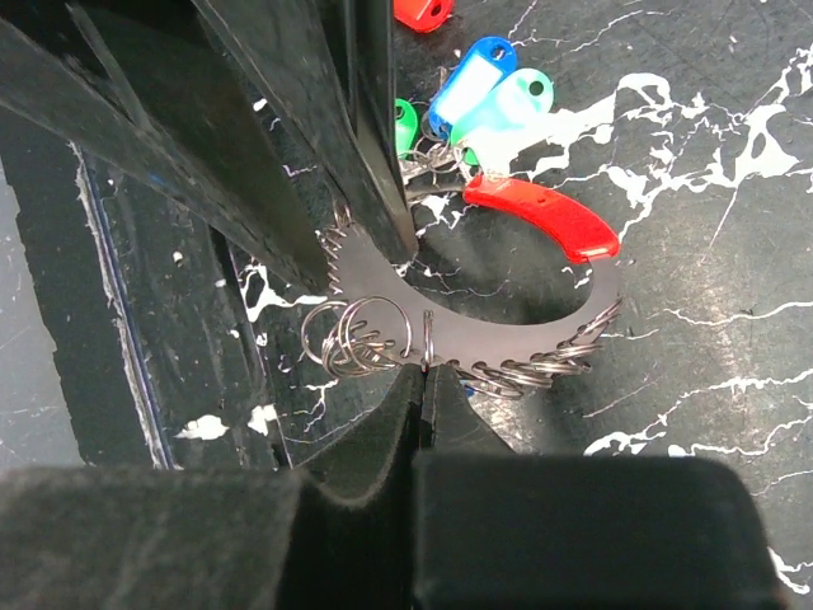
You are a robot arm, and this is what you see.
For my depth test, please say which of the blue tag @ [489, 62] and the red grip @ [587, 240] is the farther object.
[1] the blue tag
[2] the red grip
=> [1]
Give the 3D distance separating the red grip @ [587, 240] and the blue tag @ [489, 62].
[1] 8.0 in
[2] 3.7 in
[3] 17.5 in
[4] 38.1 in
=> [2]
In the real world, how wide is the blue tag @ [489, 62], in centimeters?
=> 1.6 cm.
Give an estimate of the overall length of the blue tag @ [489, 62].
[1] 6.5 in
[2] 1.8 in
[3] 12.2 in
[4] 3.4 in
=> [2]
